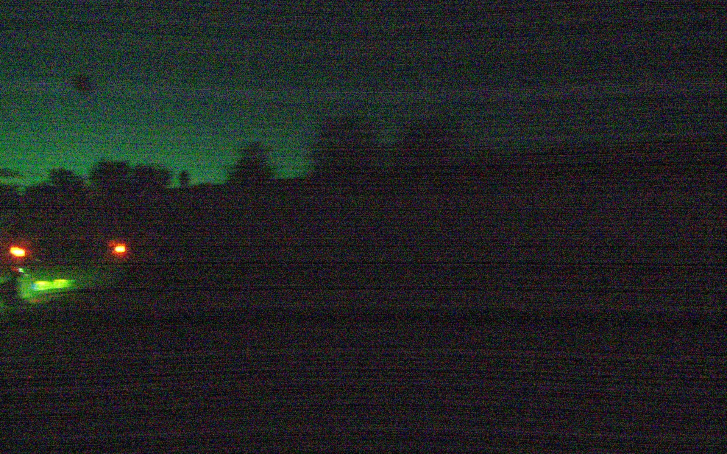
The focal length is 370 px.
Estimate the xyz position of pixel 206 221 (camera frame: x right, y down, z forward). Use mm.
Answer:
(-10928, -862, 25762)

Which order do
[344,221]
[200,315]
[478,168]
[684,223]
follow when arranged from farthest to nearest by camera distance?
[344,221] → [478,168] → [684,223] → [200,315]

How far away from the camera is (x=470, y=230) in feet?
46.7

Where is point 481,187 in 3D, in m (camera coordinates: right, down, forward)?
(5.60, -2.16, 17.78)

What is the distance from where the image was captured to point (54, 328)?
6169 millimetres

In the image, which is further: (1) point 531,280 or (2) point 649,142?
(2) point 649,142

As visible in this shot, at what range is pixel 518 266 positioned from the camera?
11.8m

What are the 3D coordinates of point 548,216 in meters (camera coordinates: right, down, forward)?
(6.36, -0.56, 12.78)

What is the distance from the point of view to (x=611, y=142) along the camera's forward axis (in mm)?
25998

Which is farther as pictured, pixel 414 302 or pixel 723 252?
pixel 723 252

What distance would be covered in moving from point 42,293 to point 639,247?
44.9 feet

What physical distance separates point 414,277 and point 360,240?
14.2 ft

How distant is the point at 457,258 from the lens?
43.1 feet

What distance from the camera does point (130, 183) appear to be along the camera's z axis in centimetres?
4235

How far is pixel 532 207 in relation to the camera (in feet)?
49.1

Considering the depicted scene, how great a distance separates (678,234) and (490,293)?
5967 mm

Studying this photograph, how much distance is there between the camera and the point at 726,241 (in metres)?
9.91

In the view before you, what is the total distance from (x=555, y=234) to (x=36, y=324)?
518 inches

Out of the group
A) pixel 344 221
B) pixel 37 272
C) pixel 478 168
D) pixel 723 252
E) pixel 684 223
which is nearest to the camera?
pixel 37 272

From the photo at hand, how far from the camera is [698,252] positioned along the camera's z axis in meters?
9.86

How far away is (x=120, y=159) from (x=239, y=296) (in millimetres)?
42911

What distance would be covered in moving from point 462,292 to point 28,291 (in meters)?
9.24

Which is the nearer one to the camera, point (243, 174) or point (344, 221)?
point (344, 221)
